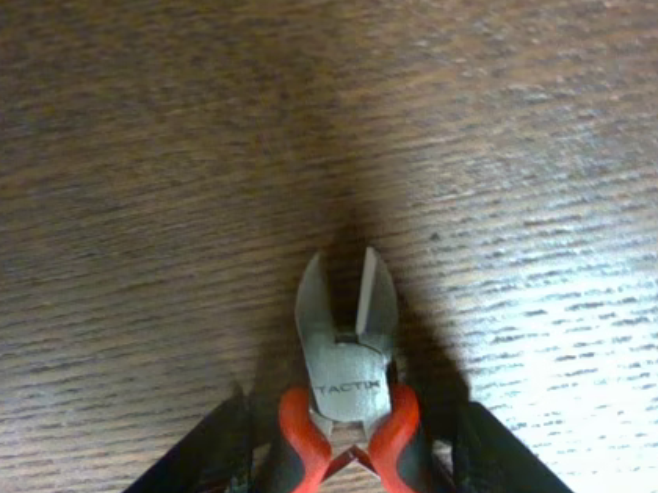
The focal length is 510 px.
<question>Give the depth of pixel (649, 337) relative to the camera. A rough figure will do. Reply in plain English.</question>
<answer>9 centimetres, roughly.</answer>
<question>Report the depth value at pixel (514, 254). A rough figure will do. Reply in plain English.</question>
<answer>Estimated at 9 centimetres.</answer>
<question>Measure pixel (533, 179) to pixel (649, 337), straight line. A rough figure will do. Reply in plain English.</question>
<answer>roughly 4 centimetres</answer>
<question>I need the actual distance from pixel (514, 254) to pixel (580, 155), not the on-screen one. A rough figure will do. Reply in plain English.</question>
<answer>Looks like 2 centimetres.</answer>
